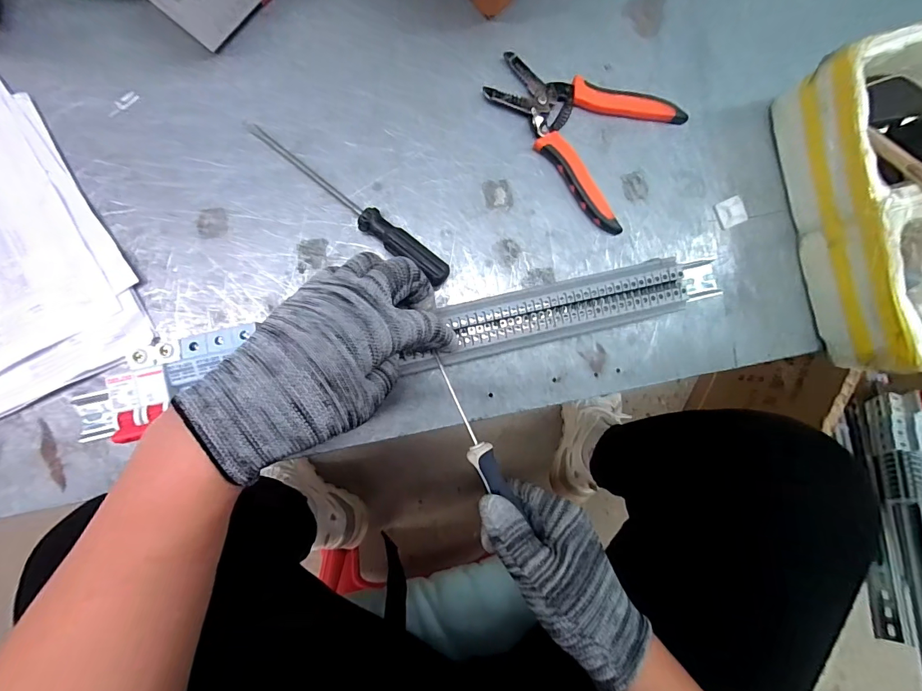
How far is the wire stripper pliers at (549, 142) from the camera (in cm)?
35.1
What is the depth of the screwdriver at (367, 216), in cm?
32.9
